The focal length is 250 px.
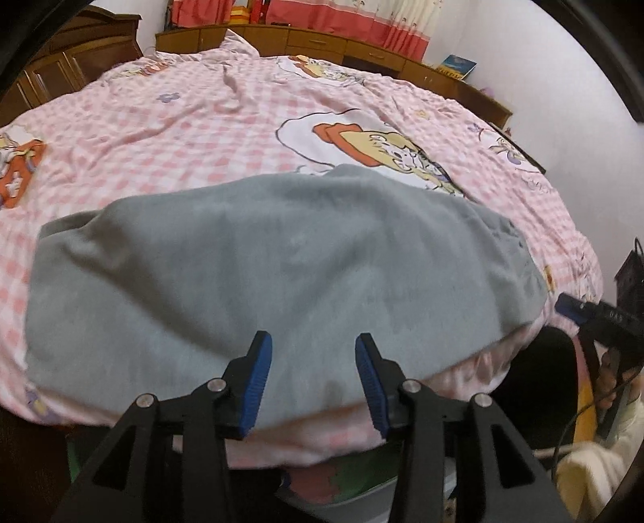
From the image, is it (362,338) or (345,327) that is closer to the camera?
(362,338)

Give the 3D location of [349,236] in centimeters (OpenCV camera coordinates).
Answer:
(2.8, -2.9, 18.1)

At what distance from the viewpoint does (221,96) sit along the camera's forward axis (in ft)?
1.203

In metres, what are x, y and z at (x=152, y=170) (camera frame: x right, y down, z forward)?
(-0.183, -0.120, 0.222)

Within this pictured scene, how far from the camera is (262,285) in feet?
0.531

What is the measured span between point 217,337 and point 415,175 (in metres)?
0.324

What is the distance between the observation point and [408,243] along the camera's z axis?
0.202 metres

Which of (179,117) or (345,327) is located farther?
(179,117)

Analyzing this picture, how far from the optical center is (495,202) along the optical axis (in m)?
0.358

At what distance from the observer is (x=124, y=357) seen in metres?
0.128

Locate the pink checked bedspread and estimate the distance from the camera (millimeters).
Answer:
(181, 120), 319 millimeters

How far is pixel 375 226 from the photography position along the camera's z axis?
190mm

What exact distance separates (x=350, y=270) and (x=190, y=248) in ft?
0.376

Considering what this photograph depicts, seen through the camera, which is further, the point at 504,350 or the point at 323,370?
the point at 504,350

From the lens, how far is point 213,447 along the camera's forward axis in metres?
0.050

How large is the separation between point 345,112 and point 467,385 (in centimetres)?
49.9

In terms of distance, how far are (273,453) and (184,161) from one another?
0.318 metres

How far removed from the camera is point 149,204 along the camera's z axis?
14.6 cm
